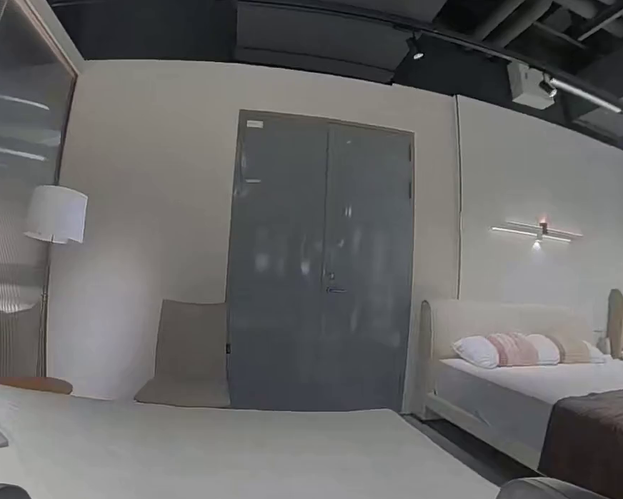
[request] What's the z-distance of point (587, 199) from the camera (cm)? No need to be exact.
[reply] 367 cm.
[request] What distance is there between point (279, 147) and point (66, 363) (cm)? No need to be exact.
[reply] 231 cm.
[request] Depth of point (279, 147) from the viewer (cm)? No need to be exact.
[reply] 309 cm.
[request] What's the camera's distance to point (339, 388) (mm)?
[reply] 3003 mm.
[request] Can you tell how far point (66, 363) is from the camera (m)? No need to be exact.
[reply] 2.55 m.
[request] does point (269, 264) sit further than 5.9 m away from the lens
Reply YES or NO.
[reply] NO.
